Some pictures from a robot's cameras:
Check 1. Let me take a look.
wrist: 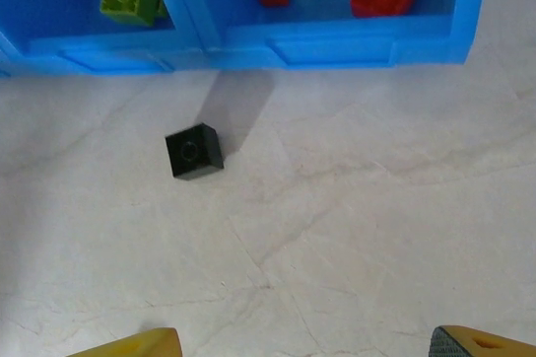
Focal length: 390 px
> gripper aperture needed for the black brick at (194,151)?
It's about 0.036m across.
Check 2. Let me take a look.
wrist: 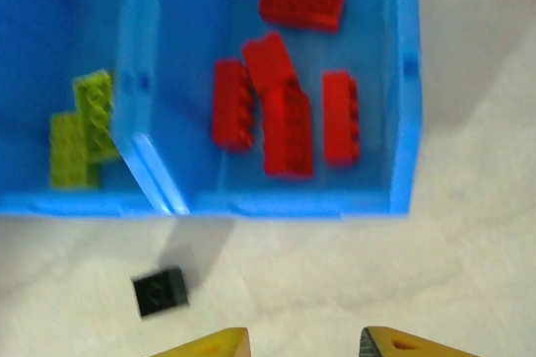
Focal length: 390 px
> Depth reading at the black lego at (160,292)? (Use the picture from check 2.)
Maybe 0.287m.
